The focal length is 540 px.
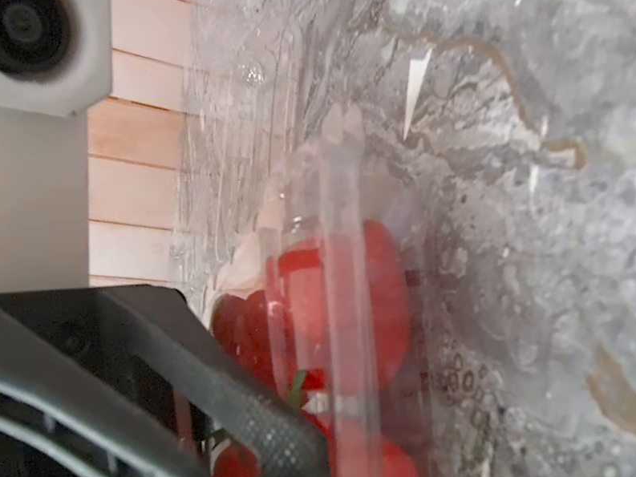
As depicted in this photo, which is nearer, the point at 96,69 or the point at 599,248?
the point at 599,248

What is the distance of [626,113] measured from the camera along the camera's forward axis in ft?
0.263

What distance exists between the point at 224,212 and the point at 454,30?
0.253m

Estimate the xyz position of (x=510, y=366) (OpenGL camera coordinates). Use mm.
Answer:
(35, -22, -95)

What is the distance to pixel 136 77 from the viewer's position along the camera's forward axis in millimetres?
672

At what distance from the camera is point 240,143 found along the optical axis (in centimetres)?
33.2

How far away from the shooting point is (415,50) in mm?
143

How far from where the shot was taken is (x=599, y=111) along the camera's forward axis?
8.5 centimetres

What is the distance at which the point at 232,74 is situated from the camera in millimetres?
368

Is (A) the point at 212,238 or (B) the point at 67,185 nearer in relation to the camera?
(B) the point at 67,185

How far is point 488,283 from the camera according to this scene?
0.104 meters

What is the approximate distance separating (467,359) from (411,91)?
0.068 m

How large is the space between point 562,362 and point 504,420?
1.7cm

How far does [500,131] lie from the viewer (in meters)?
0.108

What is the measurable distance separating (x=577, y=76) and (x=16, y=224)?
124 millimetres

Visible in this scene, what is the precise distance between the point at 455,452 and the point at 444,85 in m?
0.077

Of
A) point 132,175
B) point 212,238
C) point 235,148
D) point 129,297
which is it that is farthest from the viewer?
point 132,175

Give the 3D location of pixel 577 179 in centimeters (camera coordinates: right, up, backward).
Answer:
(4.2, 0.9, -8.7)

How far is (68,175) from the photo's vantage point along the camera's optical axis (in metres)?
0.141

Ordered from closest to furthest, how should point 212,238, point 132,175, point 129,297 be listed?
point 129,297 → point 212,238 → point 132,175

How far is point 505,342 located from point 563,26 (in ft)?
0.170

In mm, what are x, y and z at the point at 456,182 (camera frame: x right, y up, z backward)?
(31, 11, -119)

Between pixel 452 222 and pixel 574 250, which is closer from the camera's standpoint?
pixel 574 250
